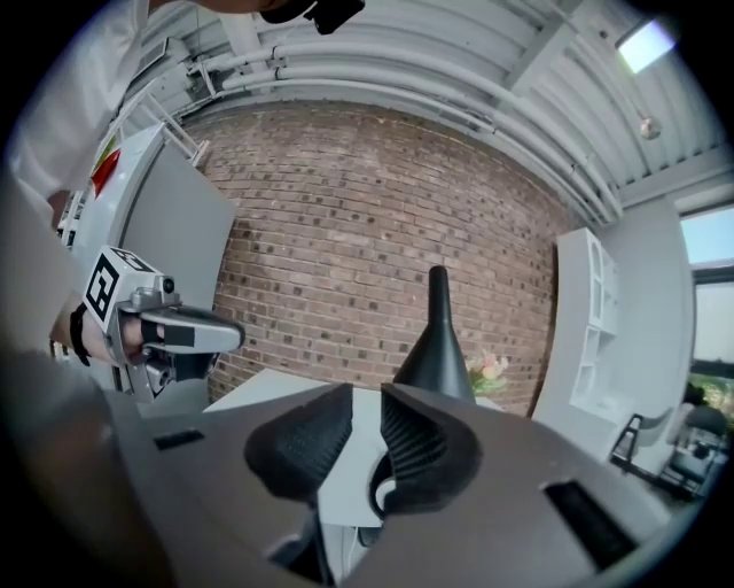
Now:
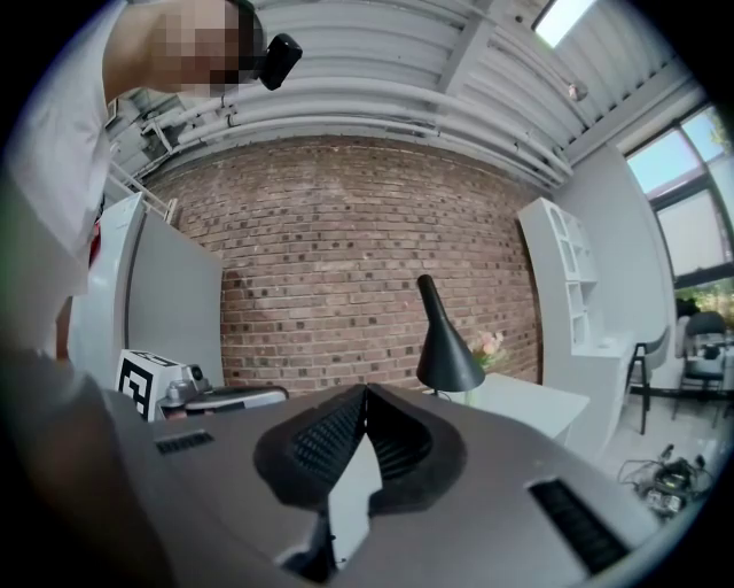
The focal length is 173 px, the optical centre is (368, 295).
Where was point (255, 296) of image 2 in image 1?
[260, 251]
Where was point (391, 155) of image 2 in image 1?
[438, 140]
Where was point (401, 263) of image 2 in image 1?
[421, 254]
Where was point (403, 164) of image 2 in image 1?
[449, 152]
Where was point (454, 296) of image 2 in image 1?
[467, 305]
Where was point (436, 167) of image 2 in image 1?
[484, 164]
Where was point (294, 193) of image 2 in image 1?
[326, 155]
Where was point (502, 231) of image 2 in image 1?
[537, 251]
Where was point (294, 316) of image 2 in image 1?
[293, 280]
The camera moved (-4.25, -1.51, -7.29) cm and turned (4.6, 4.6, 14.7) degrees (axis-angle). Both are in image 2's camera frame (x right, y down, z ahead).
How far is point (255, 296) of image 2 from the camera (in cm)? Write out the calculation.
In image 1: (260, 251)
Lens distortion: too large to triangulate
Estimated depth ≈ 80.4 cm
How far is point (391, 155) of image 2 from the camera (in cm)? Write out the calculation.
In image 1: (438, 140)
Lens distortion: too large to triangulate
Estimated depth ≈ 108.0 cm
